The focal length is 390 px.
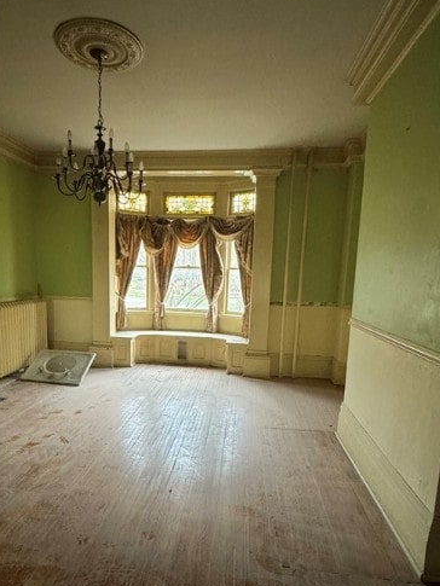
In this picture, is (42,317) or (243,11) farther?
(42,317)

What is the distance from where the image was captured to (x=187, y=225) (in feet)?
20.2

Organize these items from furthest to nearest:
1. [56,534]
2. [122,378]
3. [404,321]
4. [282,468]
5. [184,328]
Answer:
[184,328], [122,378], [282,468], [404,321], [56,534]

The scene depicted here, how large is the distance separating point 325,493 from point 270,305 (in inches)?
126

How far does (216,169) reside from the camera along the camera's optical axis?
217 inches

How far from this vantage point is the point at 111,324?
5696mm

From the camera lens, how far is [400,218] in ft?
8.32

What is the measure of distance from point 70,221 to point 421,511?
5.35 m

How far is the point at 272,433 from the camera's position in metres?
3.47

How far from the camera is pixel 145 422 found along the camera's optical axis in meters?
3.56

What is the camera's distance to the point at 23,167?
537 centimetres

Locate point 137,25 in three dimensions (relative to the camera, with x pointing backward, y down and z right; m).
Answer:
(-2.60, -1.68, -0.54)

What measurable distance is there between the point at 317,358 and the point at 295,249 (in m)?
1.54

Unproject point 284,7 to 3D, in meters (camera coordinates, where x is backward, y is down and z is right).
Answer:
(-2.48, -1.65, 0.36)

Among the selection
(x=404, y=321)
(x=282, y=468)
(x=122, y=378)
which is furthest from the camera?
(x=122, y=378)

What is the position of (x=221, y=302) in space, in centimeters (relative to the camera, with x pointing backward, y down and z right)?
(-638, 19, 1)

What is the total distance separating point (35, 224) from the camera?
5647mm

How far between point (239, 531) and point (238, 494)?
0.36 metres

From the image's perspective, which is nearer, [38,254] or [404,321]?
[404,321]

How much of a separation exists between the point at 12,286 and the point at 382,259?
4.55 metres

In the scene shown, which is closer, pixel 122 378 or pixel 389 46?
pixel 389 46

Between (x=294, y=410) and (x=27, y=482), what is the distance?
8.91 ft

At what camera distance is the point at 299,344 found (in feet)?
18.0
